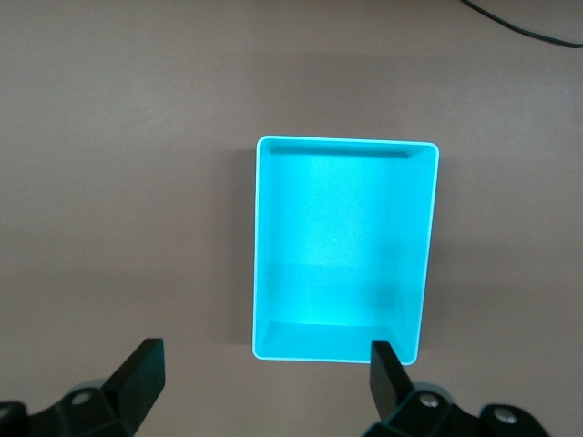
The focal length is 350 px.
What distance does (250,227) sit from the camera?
57.8 centimetres

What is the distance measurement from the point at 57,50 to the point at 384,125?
20.38 inches

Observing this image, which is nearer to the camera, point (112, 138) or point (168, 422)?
point (112, 138)

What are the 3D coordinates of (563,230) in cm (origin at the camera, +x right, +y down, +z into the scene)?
(44.0, 1.8, 56.9)

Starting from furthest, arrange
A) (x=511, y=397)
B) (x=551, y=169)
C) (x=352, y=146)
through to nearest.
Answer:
1. (x=511, y=397)
2. (x=551, y=169)
3. (x=352, y=146)

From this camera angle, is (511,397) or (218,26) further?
(511,397)

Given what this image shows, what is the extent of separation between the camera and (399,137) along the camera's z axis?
1.803ft

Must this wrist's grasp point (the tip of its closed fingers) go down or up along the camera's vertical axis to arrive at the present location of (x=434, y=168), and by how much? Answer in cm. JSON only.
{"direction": "up", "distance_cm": 12.4}

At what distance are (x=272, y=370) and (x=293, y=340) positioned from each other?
113 mm

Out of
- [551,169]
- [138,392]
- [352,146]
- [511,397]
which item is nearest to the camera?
[138,392]

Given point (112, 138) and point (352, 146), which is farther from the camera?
point (112, 138)

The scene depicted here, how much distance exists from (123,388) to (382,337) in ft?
1.69

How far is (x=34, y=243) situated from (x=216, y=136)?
14.24 inches

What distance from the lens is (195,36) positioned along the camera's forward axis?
53.1 centimetres

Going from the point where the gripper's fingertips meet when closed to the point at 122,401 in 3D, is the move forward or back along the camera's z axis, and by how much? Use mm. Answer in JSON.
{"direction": "back", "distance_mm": 49}

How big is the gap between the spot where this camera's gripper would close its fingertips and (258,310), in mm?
360

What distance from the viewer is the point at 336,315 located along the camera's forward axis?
595mm

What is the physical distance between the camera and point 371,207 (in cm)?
56.6

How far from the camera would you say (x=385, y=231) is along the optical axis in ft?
1.88

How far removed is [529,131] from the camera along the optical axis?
1.786ft

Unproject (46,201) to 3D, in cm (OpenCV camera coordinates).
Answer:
(-40.9, -3.0, 57.7)

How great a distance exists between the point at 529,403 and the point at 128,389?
74.0cm

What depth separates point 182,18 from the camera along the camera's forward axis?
1.727 feet

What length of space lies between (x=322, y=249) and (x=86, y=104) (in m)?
0.44

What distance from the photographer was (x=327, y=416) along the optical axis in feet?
2.08

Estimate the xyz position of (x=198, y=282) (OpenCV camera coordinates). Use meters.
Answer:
(-0.162, 0.106, 0.596)

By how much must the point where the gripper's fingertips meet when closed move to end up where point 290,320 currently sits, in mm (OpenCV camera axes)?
(5, 111, 436)
